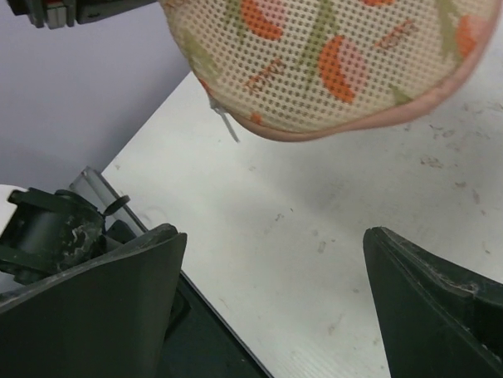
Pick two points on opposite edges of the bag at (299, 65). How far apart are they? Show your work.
True span ≈ 13.1 cm
Edges: (189, 65), (476, 65)
Apparent span = 476 − 189 = 287 px
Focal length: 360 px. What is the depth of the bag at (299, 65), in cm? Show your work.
Depth = focal length × true span / apparent span = 360 × 13.1 / 287 = 16.4 cm
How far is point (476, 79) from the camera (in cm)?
34.0
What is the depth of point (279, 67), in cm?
15.8
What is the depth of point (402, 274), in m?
0.106
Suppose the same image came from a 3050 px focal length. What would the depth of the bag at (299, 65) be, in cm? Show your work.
Depth = focal length × true span / apparent span = 3050 × 13.1 / 287 = 139.2 cm
